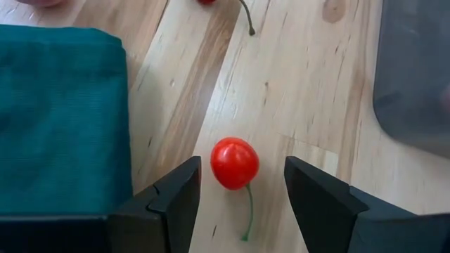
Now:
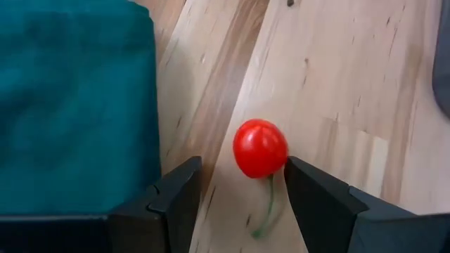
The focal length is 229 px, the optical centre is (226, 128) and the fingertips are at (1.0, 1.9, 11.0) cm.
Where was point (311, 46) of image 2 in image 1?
[270, 71]
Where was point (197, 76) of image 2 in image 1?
[167, 98]
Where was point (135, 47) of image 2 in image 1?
[108, 74]
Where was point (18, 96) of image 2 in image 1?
out of view
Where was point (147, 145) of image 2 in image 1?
[119, 164]
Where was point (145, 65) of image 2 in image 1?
[118, 89]
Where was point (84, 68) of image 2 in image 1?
[59, 93]
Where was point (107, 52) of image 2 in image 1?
[82, 78]
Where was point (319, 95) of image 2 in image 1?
[278, 114]
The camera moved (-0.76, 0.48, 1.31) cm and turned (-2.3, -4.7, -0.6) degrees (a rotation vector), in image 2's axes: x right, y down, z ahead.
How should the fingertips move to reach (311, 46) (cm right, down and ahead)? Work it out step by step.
Same point in image 1: (270, 71)
Lens distortion: small
Without the rotation = (270, 71) rotated by (2.3, 4.7, 0.6) degrees = (291, 60)
Shift in x = 291 - 311 = -20 px
Pixels from centre = 291 - 226 = 65 px
Depth = (focal length * move right - pixels from centre * move ahead) / shift = (229 * (-0.76) - 65 * 1.31) / (-20) = (-174.04 - 85.15) / (-20) = -259.19 / (-20) = 13.0 cm
Right of the camera = (x - centre x) * depth / focal length = (311 - 226) * 13.0 / 229 = 4.8 cm
Down from the camera = (y - centre y) * depth / focal length = (46 - 128) * 13.0 / 229 = -4.7 cm
Offset = (right, down, depth) - fingertips = (4.8, -4.7, 13.0) - (1.0, 1.9, 11.0) = (3.8, -6.6, 2.0) cm
Between the fingers? no
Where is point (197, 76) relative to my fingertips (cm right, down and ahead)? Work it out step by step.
Same point in image 1: (167, 98)
Lens distortion: small
Without the rotation = (167, 98) rotated by (2.3, 4.7, 0.6) degrees = (187, 89)
Shift in y = 89 - 76 = 13 px
Pixels from centre = 89 - 128 = -39 px
Depth = (focal length * move down - pixels from centre * move ahead) / shift = (229 * 0.48 - (-39) * 1.31) / 13 = (109.92 - (-51.09)) / 13 = 161.01 / 13 = 12.4 cm
Right of the camera = (x - centre x) * depth / focal length = (197 - 226) * 12.4 / 229 = -1.6 cm
Down from the camera = (y - centre y) * depth / focal length = (76 - 128) * 12.4 / 229 = -2.8 cm
Offset = (right, down, depth) - fingertips = (-1.6, -2.8, 12.4) - (1.0, 1.9, 11.0) = (-2.6, -4.7, 1.4) cm
Between the fingers? no
